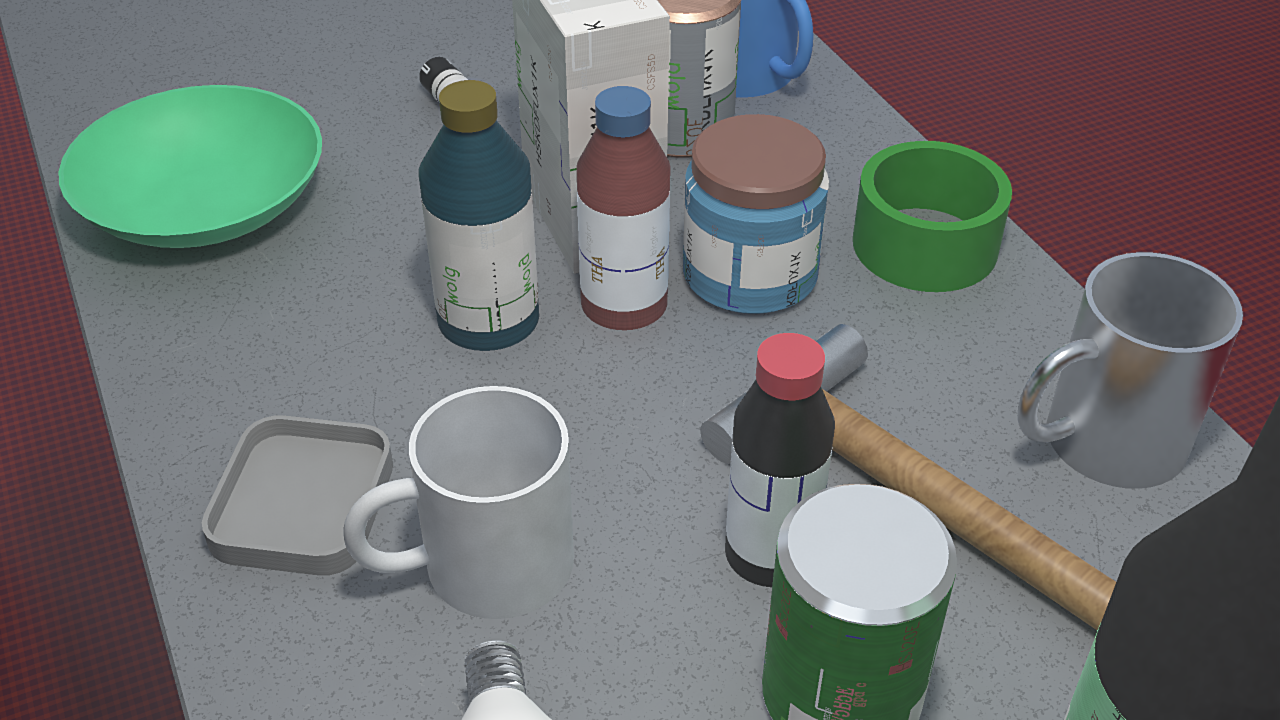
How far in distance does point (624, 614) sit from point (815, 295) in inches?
10.40

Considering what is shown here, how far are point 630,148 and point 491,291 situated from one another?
0.114m

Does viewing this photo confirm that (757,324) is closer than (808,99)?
Yes

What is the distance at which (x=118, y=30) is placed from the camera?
1090mm

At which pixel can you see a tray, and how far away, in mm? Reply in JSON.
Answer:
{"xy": [294, 494], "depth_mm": 746}

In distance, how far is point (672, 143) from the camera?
959 millimetres

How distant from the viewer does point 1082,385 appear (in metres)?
0.733

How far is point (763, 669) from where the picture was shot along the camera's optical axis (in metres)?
0.655

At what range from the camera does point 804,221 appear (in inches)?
31.89

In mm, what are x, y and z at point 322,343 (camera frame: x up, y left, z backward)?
(10, 187, -835)

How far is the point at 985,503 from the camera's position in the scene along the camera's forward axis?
28.09 inches

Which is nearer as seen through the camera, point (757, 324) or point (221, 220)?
point (757, 324)

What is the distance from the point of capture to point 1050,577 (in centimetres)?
68.7

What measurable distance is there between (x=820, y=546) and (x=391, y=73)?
0.602 m

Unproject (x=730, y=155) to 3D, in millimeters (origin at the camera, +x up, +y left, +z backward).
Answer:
(117, -52, -812)

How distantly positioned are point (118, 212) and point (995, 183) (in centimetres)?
55.4

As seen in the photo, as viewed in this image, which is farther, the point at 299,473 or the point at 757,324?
the point at 757,324

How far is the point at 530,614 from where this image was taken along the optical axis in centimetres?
69.5

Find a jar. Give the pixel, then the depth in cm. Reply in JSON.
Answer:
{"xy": [754, 213], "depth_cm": 80.0}
